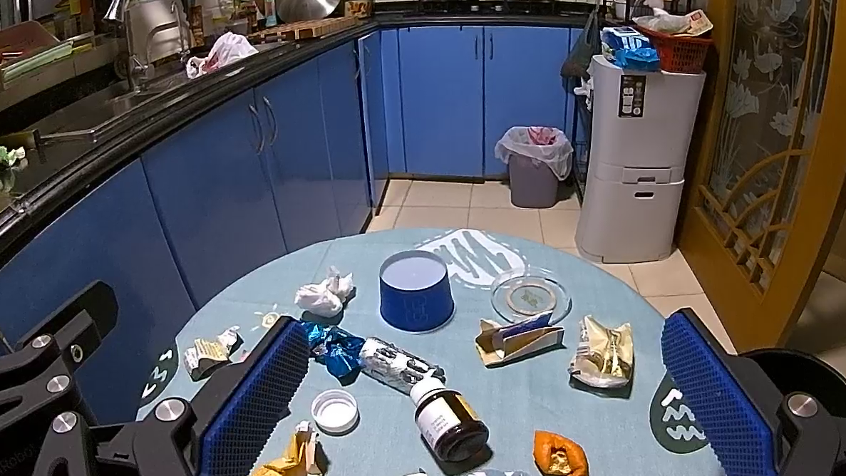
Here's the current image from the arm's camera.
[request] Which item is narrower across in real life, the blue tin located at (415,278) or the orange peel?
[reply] the orange peel
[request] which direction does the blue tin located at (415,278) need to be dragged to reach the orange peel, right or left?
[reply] right
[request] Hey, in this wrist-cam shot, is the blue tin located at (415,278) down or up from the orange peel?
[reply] up
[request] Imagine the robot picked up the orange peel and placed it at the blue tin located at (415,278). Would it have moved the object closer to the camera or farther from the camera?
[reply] farther
